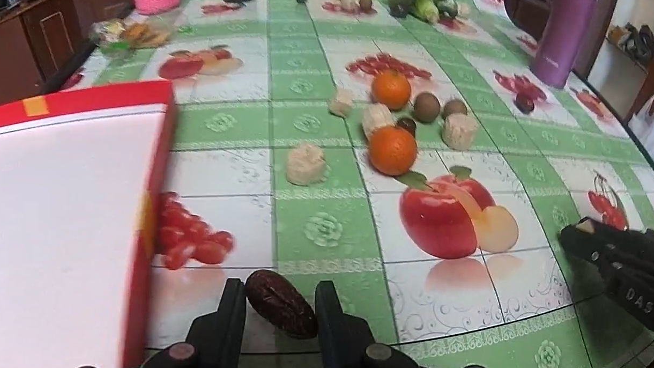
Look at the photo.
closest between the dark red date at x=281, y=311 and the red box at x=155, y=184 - The dark red date.
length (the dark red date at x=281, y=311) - 3.8 centimetres.
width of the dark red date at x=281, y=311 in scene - 1.8 centimetres.
